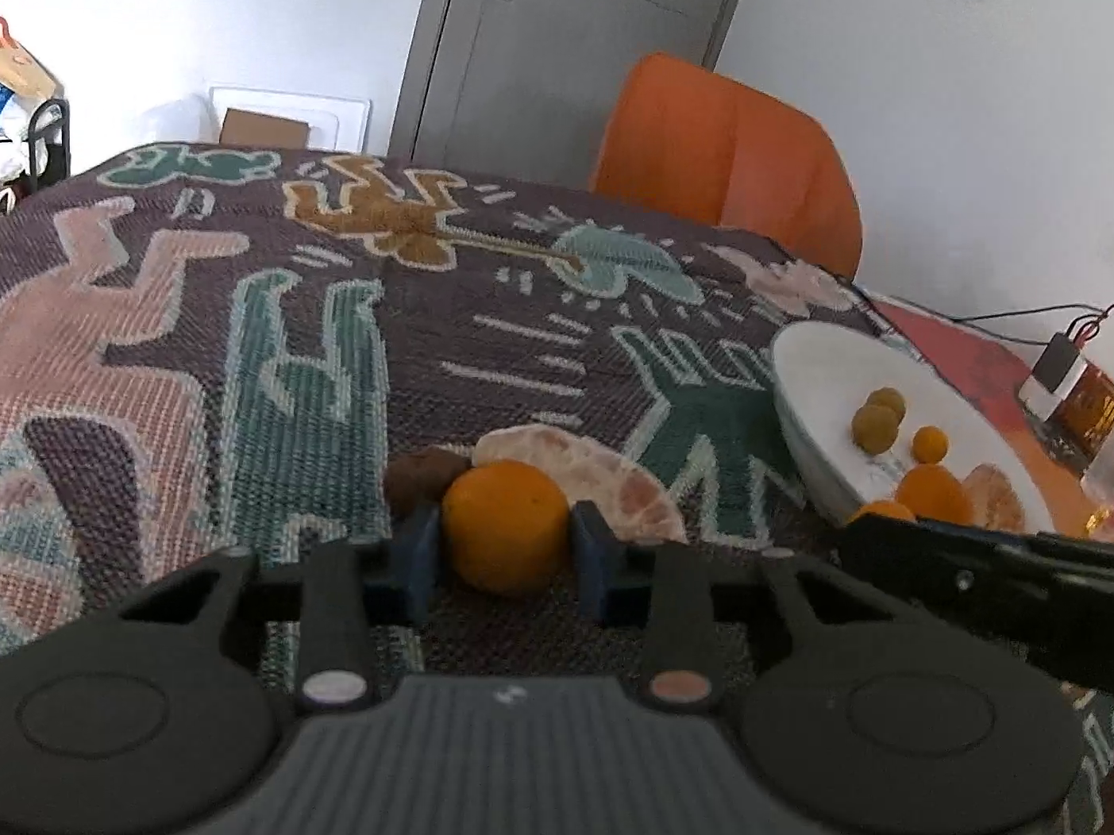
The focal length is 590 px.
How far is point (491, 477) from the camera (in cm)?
15.4
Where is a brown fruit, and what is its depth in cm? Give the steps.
Location: (429, 476)
Edges: (383, 493), (468, 457)
Apparent size = √((468 - 383)² + (493 - 457)²) = 92 px
Physical size ≈ 3.0 cm
Distance from the camera = focal length · physical size / apparent size = 590 · 3.0 / 92 = 19.2 cm
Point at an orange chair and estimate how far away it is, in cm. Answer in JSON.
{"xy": [731, 163], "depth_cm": 79.5}
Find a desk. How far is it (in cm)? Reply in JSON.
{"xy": [120, 337], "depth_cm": 20.6}
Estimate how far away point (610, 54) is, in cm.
151.8
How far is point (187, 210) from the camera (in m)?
0.305
